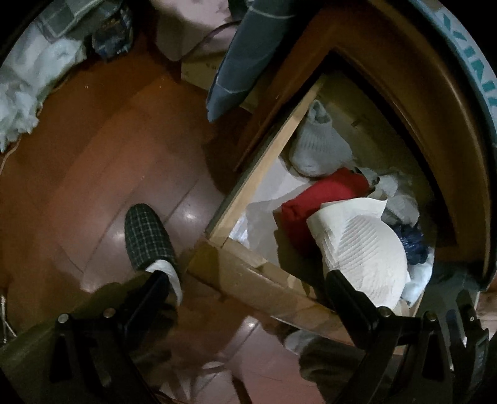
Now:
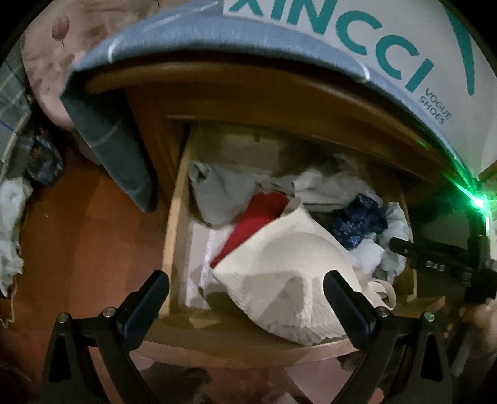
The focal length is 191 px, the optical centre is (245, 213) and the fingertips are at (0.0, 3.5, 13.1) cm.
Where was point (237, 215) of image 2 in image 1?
[322, 174]
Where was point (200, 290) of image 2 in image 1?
[249, 227]
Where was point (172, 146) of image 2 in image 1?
[308, 73]
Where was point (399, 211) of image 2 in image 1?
[432, 256]
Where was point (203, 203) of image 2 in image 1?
[306, 142]
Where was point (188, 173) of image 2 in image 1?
[309, 106]
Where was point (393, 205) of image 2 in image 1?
[430, 249]
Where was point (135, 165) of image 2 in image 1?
[253, 66]
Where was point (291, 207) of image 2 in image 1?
[377, 196]
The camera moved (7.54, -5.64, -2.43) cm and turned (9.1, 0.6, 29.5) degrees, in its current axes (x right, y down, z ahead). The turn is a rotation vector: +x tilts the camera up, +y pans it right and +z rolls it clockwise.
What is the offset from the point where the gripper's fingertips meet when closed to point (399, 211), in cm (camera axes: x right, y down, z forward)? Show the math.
Match in image 1: (432, 256)
Lens distortion: too large to triangulate
Depth ≈ 22.1 cm
Right of the camera ≈ 23.5 cm
Down from the camera ≈ -0.4 cm
From the fingertips = (right, down, depth) - fingertips = (23.5, -0.4, 22.1) - (0.0, 3.5, 13.1) = (23.5, -3.9, 9.0) cm
Would the fingertips close on that exact spot? no
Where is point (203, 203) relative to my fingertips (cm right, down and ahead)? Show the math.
Match in image 1: (306, 142)
Lens distortion: small
Corrected for the turn = (306, 142) rotated by (-9.1, -0.6, -29.5) degrees = (268, 155)
Shift in x = 268 - 203 = 65 px
Pixels from centre = 268 - 245 = 23 px
Depth = (focal length * move right - pixels from centre * move ahead) / shift = (191 * 7.54 - 23 * (-2.43)) / 65 = (1440.14 - (-55.89)) / 65 = 1496.03 / 65 = 23.0 cm
Right of the camera = (x - centre x) * depth / focal length = (203 - 245) * 23.0 / 191 = -5.1 cm
Down from the camera = (y - centre y) * depth / focal length = (203 - 213) * 23.0 / 191 = -1.2 cm
From the fingertips = (right, down, depth) - fingertips = (-5.1, -1.2, 23.0) - (0.0, 3.5, 13.1) = (-5.1, -4.7, 9.9) cm
Would the fingertips close on that exact spot? no
